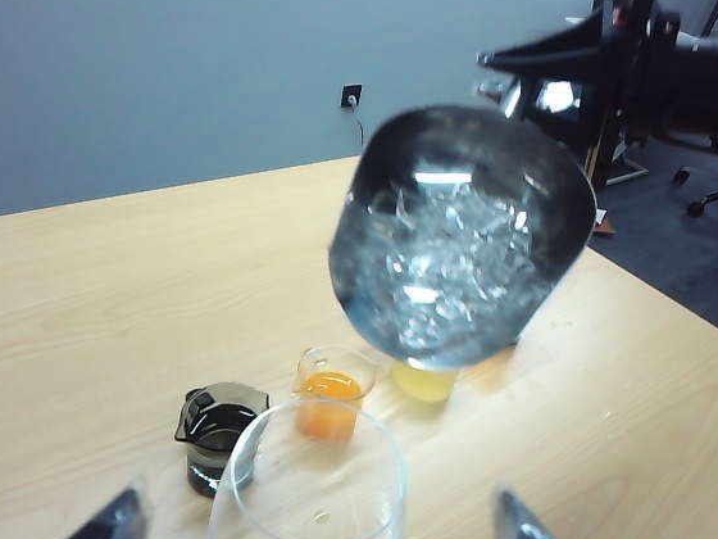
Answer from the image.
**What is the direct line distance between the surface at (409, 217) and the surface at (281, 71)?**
Roughly 6.4ft.

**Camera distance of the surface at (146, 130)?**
Estimated at 6.2ft.

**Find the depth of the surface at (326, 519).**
Maybe 1.4ft.

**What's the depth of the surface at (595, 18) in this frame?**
Looks like 1.2ft.

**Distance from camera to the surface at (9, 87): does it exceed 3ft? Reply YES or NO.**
YES

